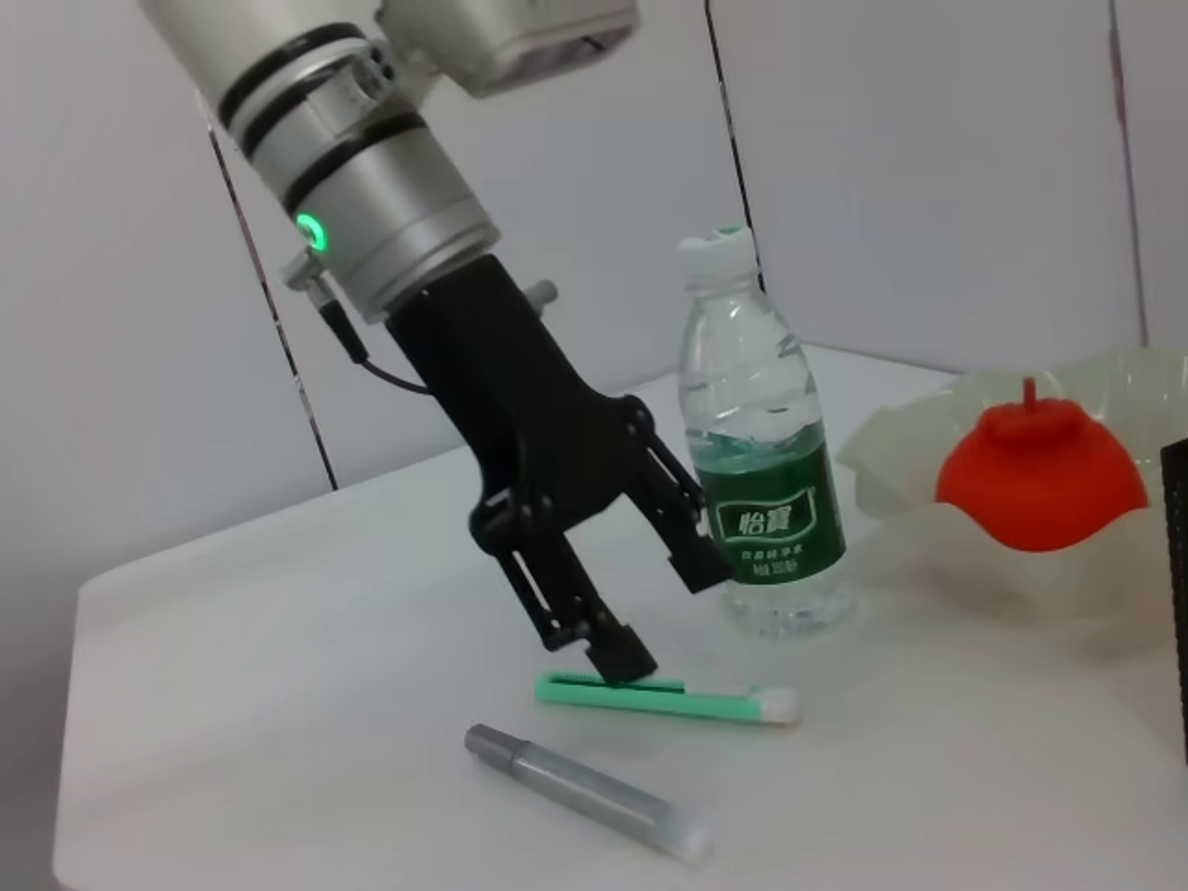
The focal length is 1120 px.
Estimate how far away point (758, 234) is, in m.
0.99
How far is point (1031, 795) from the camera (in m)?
0.37
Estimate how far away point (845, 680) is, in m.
0.46
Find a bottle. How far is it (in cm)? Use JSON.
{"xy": [760, 459], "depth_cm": 46.4}
